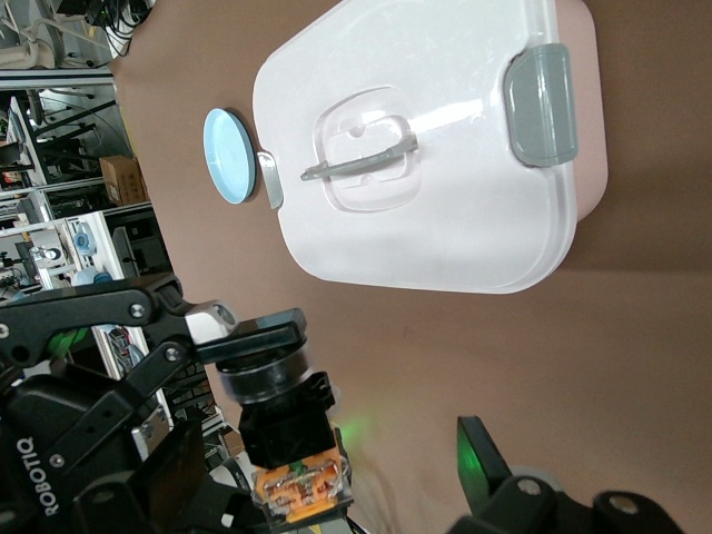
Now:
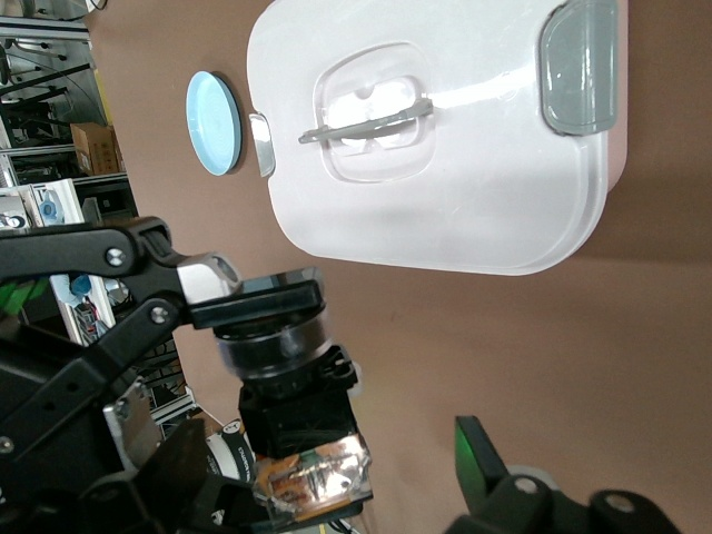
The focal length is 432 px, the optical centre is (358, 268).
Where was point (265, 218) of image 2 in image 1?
[281, 242]
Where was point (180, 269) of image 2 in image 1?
[187, 317]
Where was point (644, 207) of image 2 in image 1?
[630, 220]
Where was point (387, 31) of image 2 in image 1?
[373, 77]
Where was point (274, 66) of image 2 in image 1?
[277, 109]
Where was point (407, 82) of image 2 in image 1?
[394, 121]
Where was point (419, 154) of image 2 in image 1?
[409, 185]
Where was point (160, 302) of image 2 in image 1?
[172, 344]
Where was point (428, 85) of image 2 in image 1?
[412, 124]
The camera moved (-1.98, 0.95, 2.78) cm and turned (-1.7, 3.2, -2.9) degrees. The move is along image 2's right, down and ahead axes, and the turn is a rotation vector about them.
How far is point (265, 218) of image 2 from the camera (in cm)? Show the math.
Match in image 1: (281, 242)
Lens distortion: small
Corrected for the turn = (281, 242) rotated by (1.7, -3.2, 2.9) degrees = (257, 224)
Shift in x = 257 - 265 = -8 px, too small to triangulate
Estimated depth: about 79.1 cm
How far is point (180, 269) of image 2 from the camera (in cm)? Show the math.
Match in image 1: (187, 317)
Lens distortion: small
Corrected for the turn = (187, 317) rotated by (1.7, -3.2, 2.9) degrees = (157, 296)
Shift in y = 296 - 269 = 27 px
Pixels from centre = 296 - 268 = 28 px
Depth = (focal length * move down - pixels from centre * move ahead) / shift = (432 * 0.95 - 28 * 2.78) / 27 = (410.4 - 77.84) / 27 = 332.56 / 27 = 12.3 cm
